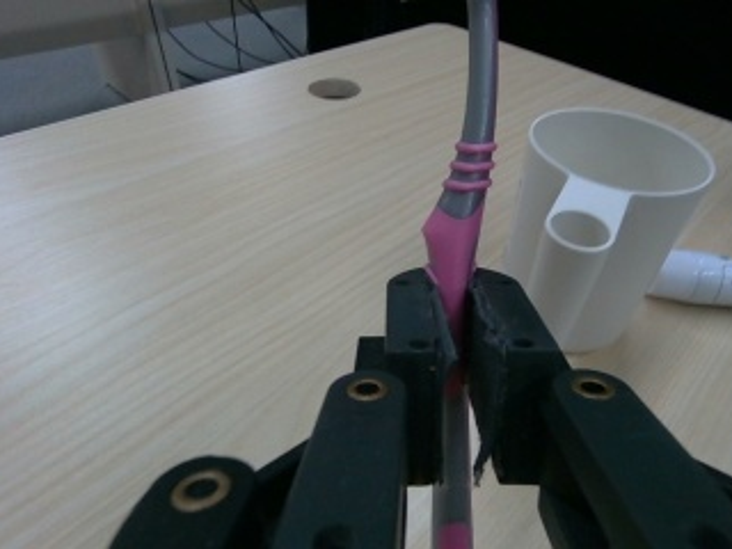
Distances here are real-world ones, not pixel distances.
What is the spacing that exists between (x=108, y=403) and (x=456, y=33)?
0.572 meters

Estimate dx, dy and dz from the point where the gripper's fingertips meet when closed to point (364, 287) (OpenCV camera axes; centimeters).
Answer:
(-2.0, -0.1, 16.2)

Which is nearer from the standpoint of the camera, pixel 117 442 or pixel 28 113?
pixel 117 442

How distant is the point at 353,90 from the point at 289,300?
27.8cm

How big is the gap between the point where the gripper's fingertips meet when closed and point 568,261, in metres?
0.061

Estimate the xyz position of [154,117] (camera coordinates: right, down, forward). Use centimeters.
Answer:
(-16.9, -12.6, 41.4)

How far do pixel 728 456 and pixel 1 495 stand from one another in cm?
29.0

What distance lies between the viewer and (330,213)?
323mm

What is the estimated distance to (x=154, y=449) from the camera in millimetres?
206

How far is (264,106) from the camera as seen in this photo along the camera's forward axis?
438mm

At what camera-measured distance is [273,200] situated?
0.331m

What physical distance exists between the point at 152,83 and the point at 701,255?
1.733m

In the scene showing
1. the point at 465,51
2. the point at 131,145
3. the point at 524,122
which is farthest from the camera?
the point at 465,51

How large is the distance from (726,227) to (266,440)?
1.072 feet

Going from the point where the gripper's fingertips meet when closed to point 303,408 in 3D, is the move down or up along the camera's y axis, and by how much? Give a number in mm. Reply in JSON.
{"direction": "down", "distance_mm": 51}

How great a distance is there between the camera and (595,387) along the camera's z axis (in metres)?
0.066

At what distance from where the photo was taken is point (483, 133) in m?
0.089

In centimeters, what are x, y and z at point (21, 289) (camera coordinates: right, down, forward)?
(-17.5, 0.8, 26.9)

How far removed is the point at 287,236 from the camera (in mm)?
304

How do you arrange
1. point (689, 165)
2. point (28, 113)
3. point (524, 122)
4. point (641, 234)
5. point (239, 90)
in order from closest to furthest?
point (641, 234) → point (689, 165) → point (524, 122) → point (239, 90) → point (28, 113)

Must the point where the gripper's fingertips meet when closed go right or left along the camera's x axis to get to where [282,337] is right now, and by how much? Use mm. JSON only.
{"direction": "left", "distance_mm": 60}

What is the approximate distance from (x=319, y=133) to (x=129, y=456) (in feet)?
0.911

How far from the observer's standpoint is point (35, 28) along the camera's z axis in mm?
1326

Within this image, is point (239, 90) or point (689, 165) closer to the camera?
point (689, 165)

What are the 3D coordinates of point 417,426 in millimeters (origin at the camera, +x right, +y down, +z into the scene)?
(8, 23, 75)

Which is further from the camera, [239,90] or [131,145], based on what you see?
[239,90]

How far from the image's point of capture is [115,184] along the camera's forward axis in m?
0.342
